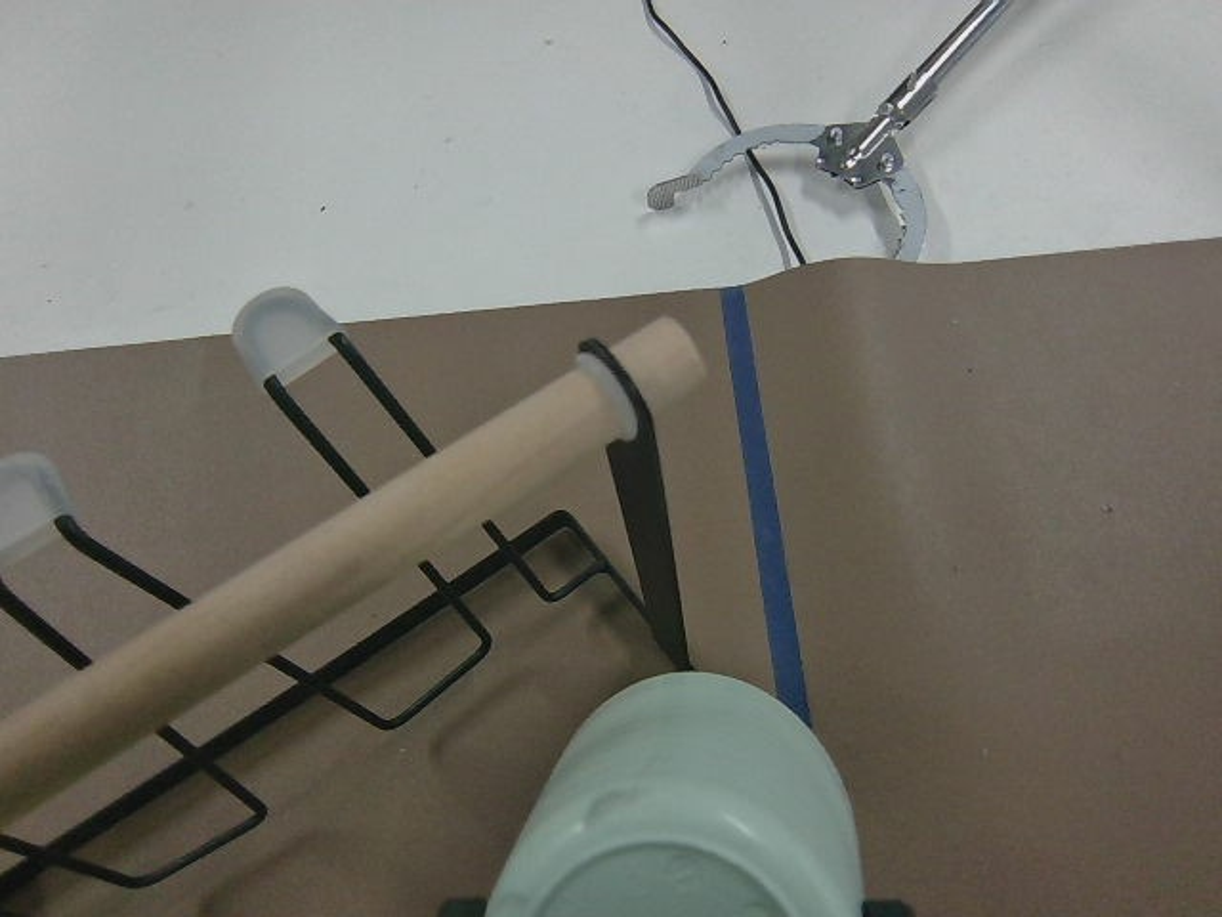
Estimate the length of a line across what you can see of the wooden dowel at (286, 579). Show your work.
Real size ≈ 1.3 cm
Endpoints: (270, 554), (315, 625)
Apparent size = sqrt((315 - 270)^2 + (625 - 554)^2) = 84 px
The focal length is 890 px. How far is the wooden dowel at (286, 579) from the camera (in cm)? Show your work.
Depth = focal length * real size / apparent size = 890 * 1.3 / 84 = 13.8 cm
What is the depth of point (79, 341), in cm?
54.5
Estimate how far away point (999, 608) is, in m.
0.306
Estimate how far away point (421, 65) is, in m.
0.634
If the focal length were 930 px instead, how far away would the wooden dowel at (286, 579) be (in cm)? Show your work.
Depth = focal length * real size / apparent size = 930 * 1.3 / 84 = 14.4 cm
